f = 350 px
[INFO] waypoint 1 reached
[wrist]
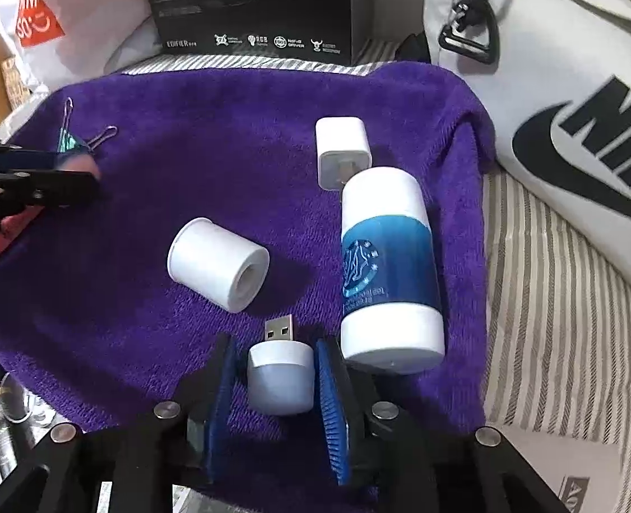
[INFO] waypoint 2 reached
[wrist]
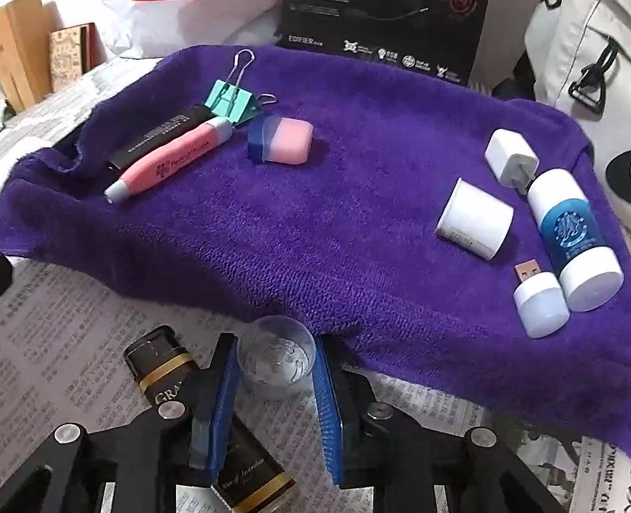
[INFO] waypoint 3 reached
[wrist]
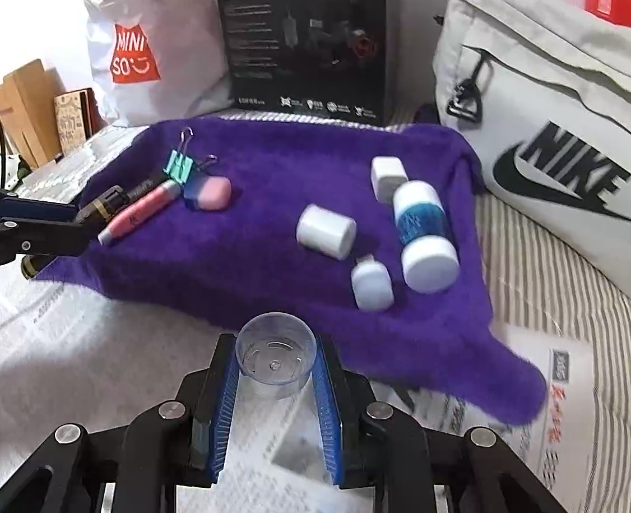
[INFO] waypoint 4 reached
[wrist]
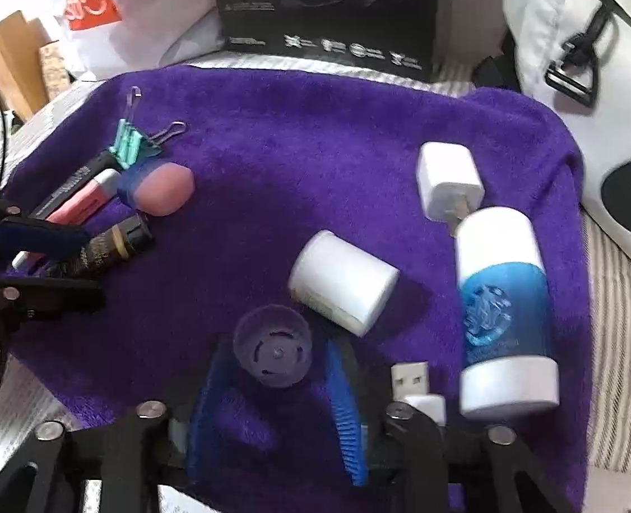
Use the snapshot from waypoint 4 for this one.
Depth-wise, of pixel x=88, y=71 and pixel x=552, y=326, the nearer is pixel x=552, y=326.
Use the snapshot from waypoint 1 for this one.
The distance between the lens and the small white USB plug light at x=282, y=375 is 10.6 cm.
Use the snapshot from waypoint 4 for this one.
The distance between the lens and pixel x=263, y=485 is 10.0 cm.
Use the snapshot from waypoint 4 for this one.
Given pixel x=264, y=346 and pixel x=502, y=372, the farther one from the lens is pixel x=264, y=346.
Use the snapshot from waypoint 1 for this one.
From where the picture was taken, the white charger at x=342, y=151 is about 15.5 cm away.
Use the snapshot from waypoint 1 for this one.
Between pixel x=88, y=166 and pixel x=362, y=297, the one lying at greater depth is pixel x=88, y=166.
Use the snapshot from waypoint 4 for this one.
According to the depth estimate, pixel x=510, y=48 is 23.6 cm from the camera.
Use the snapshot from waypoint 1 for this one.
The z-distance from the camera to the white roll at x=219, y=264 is 12.2 cm.
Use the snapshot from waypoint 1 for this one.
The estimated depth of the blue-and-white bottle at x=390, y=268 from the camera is 11.0 cm.
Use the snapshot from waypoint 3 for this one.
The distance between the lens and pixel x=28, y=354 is 18.1 cm.
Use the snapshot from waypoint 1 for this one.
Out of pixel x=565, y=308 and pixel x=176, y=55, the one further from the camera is pixel x=176, y=55.
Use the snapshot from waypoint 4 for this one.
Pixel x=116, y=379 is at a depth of 12.3 cm.
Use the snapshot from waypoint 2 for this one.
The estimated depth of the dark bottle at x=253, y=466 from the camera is 9.2 cm.
